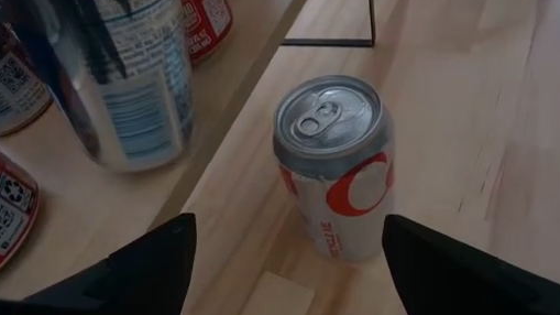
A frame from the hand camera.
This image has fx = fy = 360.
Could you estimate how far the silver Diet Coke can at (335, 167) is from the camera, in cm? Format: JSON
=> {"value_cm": 17.2}
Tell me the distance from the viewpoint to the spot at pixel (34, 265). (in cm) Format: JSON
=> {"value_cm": 13.6}
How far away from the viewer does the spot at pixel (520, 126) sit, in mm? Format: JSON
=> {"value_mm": 293}
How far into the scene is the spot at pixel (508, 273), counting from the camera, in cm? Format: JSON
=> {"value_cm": 7.0}
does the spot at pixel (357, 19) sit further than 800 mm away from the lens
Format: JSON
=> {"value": false}
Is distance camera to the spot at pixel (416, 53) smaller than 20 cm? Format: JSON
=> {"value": false}
